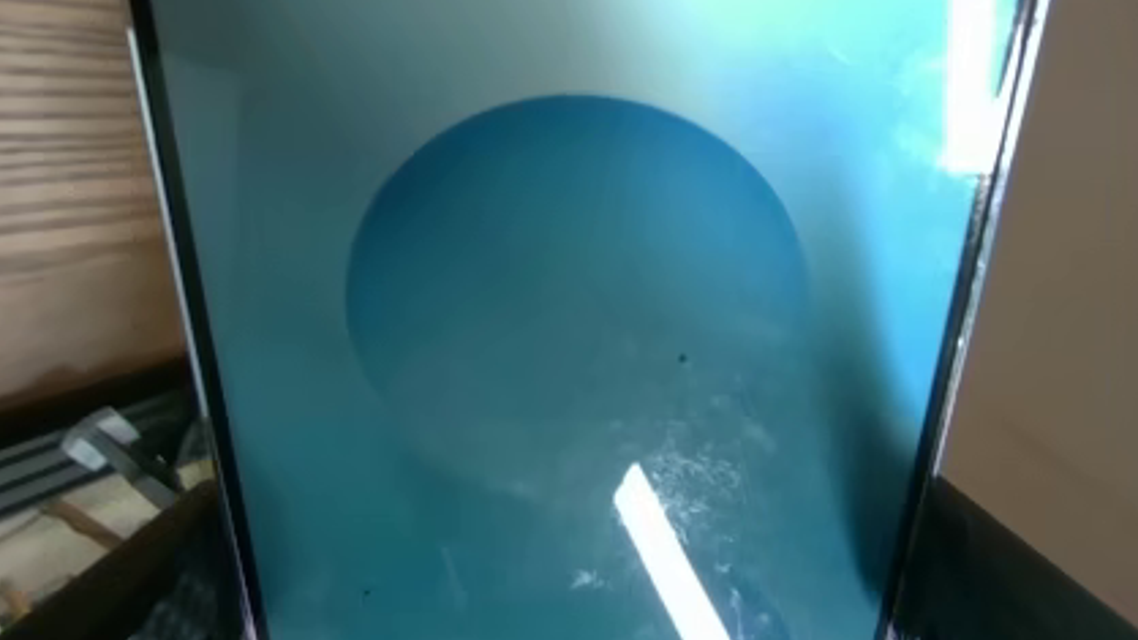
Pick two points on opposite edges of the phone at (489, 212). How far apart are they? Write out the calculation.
True size ≈ 7.2 cm
Edge pixels: (167, 212), (995, 212)
Size in the image = 995 - 167 = 828 px
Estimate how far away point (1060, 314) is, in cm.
83.2
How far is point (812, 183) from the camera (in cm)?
7.6
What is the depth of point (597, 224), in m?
0.077
